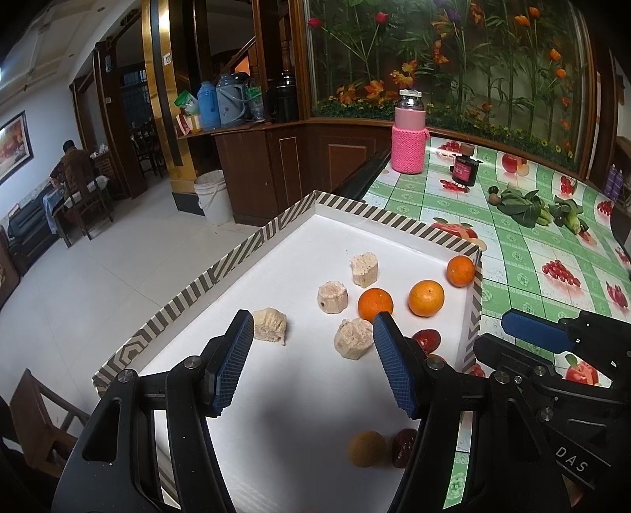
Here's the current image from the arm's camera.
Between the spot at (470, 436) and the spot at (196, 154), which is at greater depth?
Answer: spot at (196, 154)
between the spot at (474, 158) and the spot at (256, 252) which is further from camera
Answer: spot at (474, 158)
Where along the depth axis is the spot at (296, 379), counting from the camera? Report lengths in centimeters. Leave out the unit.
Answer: 16.6
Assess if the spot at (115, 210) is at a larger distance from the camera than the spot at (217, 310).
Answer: yes
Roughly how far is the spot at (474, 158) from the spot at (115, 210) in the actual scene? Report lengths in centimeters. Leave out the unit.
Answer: 374.8
